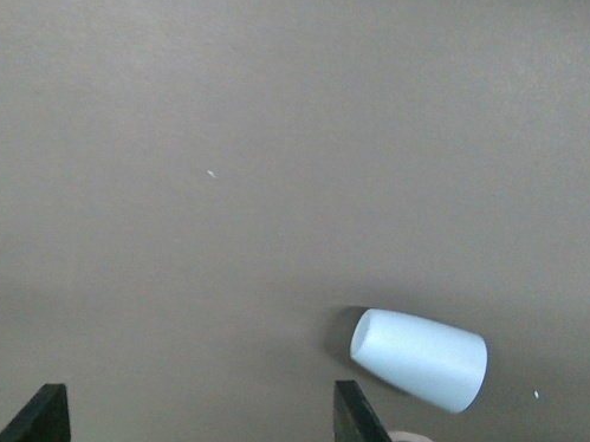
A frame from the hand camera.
**how wide would u say the cup near column 420, row 359 is**
Close to 0.069 m.

